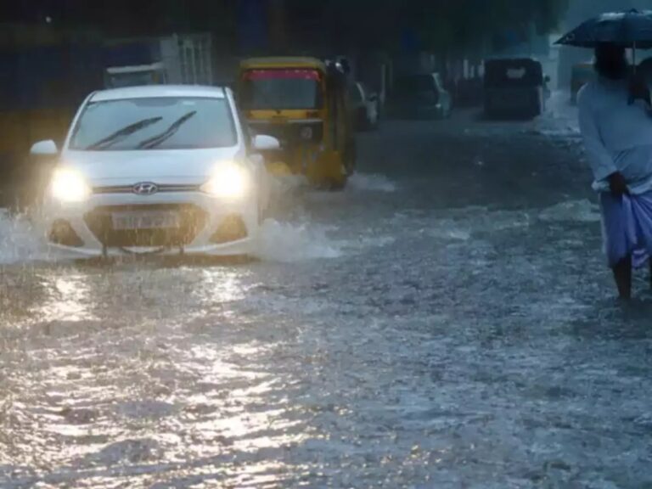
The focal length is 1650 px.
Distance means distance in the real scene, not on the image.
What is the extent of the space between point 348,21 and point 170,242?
35.9 metres

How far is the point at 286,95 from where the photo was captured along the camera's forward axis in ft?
73.3

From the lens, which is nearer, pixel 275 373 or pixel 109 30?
pixel 275 373

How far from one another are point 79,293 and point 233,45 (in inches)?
1366

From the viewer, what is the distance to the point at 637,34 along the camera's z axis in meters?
11.1

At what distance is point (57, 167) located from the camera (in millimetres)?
13141

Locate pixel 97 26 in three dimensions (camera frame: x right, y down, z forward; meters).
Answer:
(-5.49, -5.23, 39.50)

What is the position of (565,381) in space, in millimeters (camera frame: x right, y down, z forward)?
(1176, 672, 8070)

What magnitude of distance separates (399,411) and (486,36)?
5747cm

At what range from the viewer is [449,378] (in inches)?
322

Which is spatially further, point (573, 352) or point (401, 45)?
point (401, 45)

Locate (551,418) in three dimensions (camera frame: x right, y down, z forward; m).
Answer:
(0.98, 0.76, 7.18)

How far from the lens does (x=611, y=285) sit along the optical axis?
11586mm

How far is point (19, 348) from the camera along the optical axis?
918cm

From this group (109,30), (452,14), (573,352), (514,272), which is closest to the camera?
(573,352)

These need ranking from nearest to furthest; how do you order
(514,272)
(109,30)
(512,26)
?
(514,272), (109,30), (512,26)

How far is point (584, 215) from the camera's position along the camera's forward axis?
57.9 ft

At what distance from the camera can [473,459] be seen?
21.1 ft

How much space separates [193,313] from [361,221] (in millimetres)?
7004

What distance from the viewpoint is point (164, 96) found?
14273mm

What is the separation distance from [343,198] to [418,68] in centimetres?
5176

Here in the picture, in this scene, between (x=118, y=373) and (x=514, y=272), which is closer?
(x=118, y=373)

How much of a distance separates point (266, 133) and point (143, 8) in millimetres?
21448
